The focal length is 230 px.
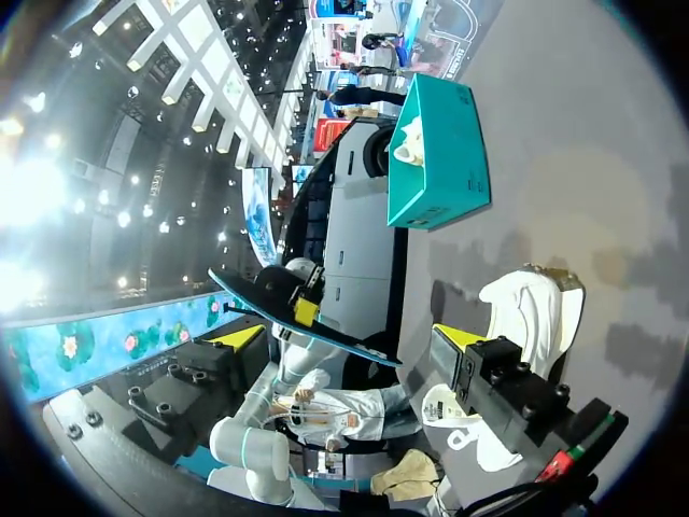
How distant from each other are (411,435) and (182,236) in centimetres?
618.3

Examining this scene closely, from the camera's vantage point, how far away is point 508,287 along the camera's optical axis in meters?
0.181

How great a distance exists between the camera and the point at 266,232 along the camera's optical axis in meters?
6.250

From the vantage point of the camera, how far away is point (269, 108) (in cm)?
647.6

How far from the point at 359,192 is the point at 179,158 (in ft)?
16.089

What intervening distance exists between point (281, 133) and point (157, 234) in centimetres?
505.7

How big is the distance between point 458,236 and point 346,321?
2.337m

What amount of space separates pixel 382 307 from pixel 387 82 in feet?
17.730

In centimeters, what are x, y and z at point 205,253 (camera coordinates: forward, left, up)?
(556.4, 410.9, -16.0)

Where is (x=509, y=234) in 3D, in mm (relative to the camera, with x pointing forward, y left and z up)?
(309, -264, 23)

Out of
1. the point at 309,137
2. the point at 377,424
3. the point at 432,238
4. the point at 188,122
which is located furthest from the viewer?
the point at 309,137

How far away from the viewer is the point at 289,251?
2.725 metres

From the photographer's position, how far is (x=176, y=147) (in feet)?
13.204

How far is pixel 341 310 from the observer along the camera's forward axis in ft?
8.680

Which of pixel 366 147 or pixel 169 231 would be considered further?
pixel 169 231

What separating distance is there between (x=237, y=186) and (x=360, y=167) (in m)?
5.335

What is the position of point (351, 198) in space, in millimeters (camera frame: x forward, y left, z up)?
(2716, -22, 596)

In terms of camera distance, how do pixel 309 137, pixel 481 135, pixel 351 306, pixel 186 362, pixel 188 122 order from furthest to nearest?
pixel 309 137 → pixel 188 122 → pixel 351 306 → pixel 481 135 → pixel 186 362

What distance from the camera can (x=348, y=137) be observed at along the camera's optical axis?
2743 mm

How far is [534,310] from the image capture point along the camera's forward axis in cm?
16.0

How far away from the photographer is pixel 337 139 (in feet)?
9.066

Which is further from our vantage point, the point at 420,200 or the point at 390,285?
the point at 390,285

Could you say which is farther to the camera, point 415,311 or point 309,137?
point 309,137
